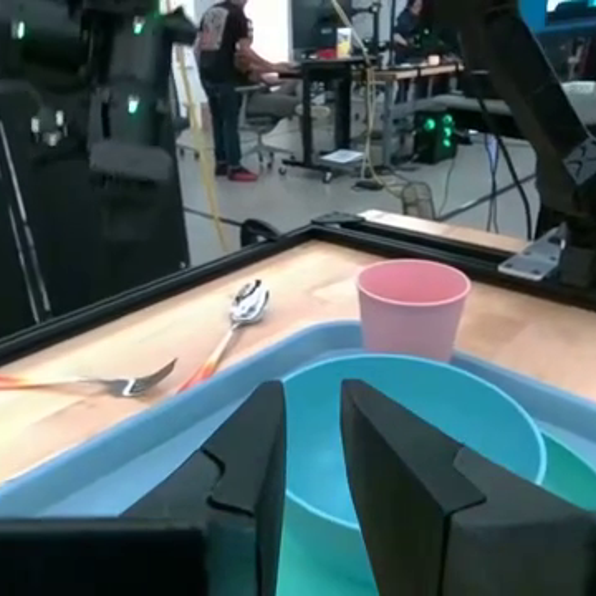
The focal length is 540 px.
**Question:** hey, in this photo is the utensil at (129, 386) on the left or right side of the pink cup at (436, 282)?
**Answer:** left

**Question:** If we drive the gripper forward 400 millimetres, do the fingertips go past the point where they'd be even with the utensil at (129, 386)?
**Answer:** yes

**Question:** On screen, must the utensil at (129, 386) move down or up to reach the pink cup at (436, 282)?
**Answer:** up

